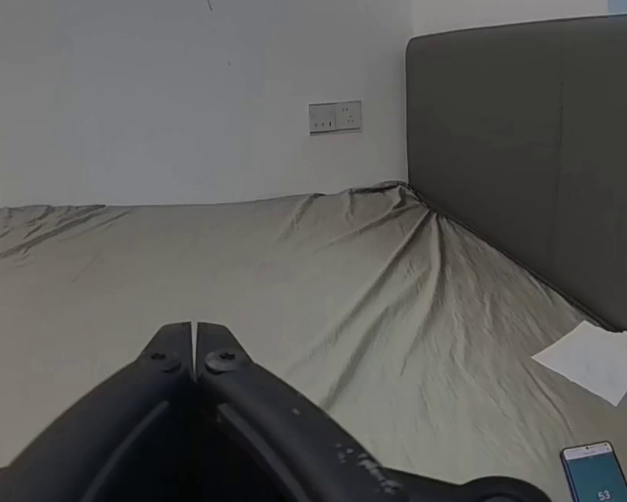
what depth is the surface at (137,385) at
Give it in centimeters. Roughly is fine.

Around 8 cm.

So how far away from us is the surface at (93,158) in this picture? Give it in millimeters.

Looks like 1267 mm.

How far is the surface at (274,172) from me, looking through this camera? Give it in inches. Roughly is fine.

Estimated at 56 in.

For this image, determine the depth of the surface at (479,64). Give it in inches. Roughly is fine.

37 in.

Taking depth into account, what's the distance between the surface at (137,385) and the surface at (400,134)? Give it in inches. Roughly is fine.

The distance is about 58 in.

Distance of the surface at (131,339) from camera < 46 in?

yes

